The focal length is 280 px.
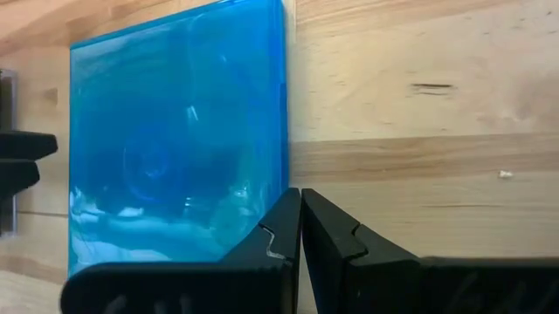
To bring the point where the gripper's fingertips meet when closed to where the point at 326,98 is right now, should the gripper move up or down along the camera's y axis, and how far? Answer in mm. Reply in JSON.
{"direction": "up", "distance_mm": 42}

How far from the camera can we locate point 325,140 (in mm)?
117

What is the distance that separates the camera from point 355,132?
0.112m

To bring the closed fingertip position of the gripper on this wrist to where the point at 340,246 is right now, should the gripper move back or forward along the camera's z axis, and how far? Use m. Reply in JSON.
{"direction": "back", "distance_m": 0.044}

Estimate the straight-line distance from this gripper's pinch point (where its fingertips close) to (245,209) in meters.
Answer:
0.029

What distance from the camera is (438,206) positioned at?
3.90 inches

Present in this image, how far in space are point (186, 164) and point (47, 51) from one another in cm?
15.4

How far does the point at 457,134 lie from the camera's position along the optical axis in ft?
0.319

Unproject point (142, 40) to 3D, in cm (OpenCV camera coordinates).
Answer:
(-7.3, -6.2, 15.2)

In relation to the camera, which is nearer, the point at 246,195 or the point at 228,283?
the point at 228,283

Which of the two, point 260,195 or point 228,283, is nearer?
point 228,283

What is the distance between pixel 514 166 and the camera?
90mm

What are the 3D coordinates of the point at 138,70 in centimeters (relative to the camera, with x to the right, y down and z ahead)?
(-7.6, -4.6, 15.3)

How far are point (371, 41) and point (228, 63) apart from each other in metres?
0.063

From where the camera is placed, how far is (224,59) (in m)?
0.132

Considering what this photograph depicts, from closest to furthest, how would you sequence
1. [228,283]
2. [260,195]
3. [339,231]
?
[228,283] < [339,231] < [260,195]

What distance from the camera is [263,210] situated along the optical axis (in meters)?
0.120

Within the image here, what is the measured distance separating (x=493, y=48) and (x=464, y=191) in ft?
0.160

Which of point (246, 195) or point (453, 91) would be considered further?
point (246, 195)

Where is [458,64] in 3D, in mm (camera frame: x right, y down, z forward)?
(62, -31, 98)

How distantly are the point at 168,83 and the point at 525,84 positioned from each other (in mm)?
146

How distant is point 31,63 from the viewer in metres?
0.206

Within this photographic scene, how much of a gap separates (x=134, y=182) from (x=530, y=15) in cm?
17.7

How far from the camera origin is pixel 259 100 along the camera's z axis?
0.410ft

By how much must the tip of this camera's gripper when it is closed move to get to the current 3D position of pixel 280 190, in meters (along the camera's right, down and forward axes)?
(-0.010, -0.003, 0.010)

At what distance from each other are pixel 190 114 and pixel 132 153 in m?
0.042

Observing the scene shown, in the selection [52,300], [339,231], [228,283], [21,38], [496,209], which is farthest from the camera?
[21,38]
